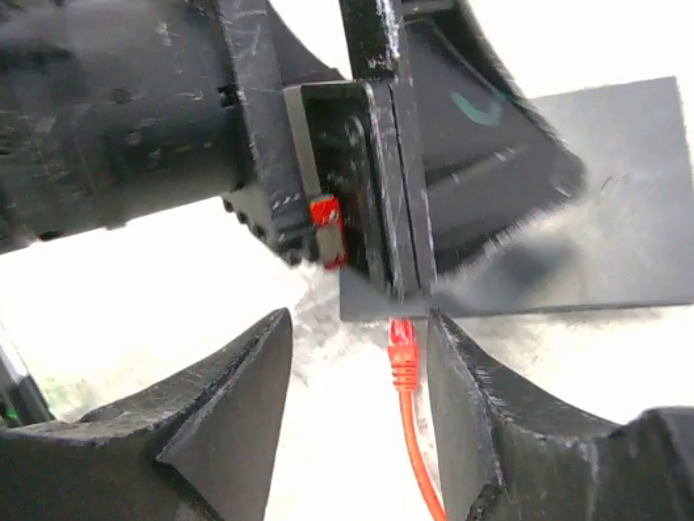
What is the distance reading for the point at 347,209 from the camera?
0.429 feet

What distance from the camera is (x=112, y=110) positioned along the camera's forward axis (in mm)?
121

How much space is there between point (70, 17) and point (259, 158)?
0.054 m

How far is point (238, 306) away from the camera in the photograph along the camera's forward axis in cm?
29.6

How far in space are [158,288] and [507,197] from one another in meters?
0.236

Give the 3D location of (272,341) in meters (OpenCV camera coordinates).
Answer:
(-0.018, 0.020, 0.126)

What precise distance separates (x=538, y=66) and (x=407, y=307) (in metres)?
0.144

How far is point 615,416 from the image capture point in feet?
0.729

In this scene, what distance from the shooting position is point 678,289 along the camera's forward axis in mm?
200

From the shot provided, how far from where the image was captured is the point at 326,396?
0.883 feet

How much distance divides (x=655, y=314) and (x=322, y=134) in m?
0.182

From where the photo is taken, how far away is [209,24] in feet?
0.405

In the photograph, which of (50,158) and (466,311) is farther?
(466,311)

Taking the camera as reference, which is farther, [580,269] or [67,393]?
[67,393]

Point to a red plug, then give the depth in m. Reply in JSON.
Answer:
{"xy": [403, 348], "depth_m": 0.246}

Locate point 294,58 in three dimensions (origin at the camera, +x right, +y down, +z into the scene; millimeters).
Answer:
(-15, -58, 148)

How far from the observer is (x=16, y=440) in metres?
0.044

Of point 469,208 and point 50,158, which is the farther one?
point 469,208
